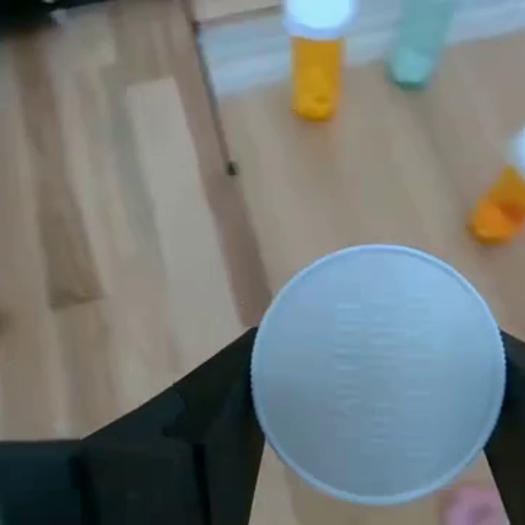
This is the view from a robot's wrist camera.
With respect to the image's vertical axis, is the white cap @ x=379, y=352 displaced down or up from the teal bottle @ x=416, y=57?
down
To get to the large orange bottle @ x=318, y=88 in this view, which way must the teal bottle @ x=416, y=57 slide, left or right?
left
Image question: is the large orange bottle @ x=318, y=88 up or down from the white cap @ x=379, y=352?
up
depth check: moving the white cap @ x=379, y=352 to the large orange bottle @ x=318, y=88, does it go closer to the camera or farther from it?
farther
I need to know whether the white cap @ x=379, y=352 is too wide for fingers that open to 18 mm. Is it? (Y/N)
Y
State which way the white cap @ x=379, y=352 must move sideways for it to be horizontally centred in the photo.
left
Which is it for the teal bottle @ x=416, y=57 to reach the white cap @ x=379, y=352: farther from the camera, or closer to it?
closer
